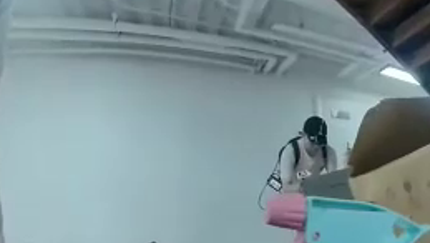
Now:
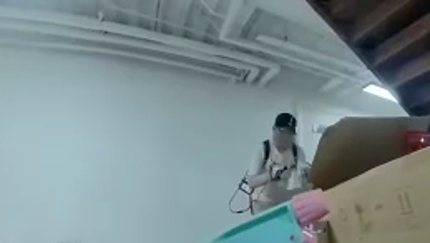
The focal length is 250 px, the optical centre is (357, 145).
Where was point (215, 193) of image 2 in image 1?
[241, 184]
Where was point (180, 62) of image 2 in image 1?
[197, 56]
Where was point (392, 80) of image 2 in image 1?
[412, 61]
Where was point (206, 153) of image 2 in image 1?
[230, 145]
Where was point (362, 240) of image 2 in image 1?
[413, 218]
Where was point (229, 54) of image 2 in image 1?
[246, 45]
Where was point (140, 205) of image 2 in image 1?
[168, 200]
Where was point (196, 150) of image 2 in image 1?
[220, 142]
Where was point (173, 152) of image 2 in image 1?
[197, 145]
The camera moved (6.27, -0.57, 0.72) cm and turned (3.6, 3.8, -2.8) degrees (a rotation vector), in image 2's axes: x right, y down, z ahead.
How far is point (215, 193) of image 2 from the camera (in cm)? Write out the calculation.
Same point in image 1: (241, 184)
Lens distortion: too large to triangulate
Depth ≈ 225.4 cm
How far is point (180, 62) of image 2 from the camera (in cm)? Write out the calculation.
Same point in image 1: (197, 56)
Lens distortion: too large to triangulate
Depth ≈ 213.9 cm
